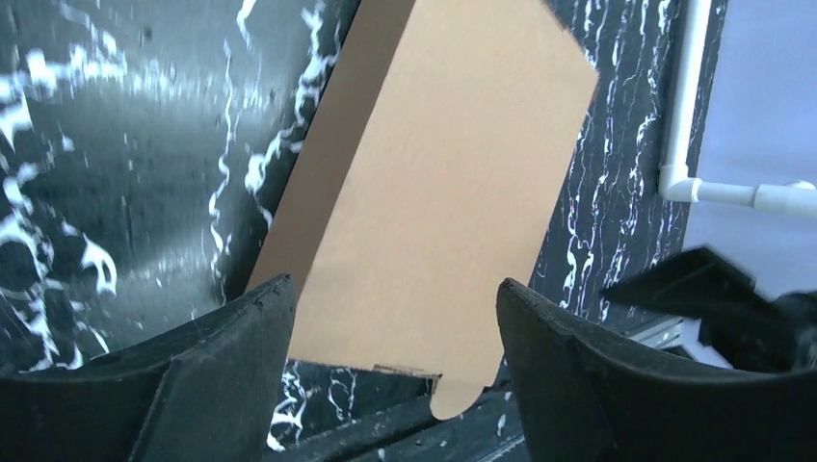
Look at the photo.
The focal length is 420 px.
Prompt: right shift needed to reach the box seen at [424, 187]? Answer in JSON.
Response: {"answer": true}

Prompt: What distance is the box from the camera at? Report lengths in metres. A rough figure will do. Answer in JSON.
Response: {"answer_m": 0.23}

